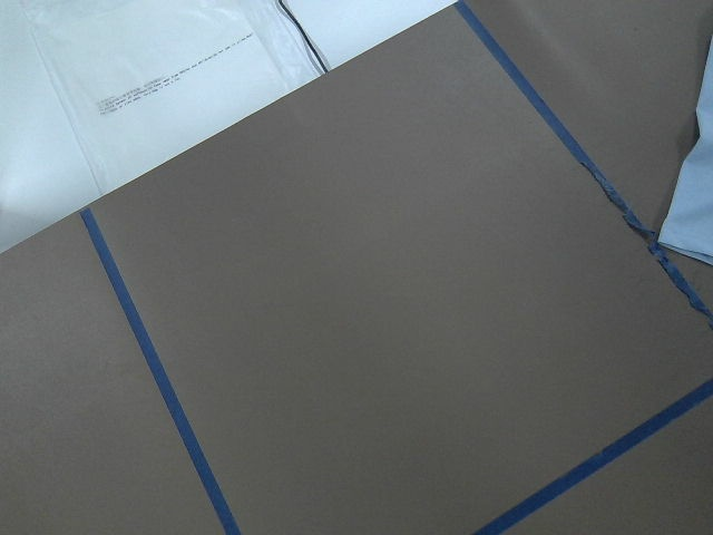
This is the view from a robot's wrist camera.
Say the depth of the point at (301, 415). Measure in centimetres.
41.2 centimetres
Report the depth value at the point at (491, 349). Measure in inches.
16.4 inches
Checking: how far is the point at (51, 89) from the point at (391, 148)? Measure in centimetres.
44.8 centimetres
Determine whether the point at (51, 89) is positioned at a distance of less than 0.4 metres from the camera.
No
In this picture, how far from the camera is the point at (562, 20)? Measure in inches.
19.2 inches
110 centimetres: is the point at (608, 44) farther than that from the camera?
No
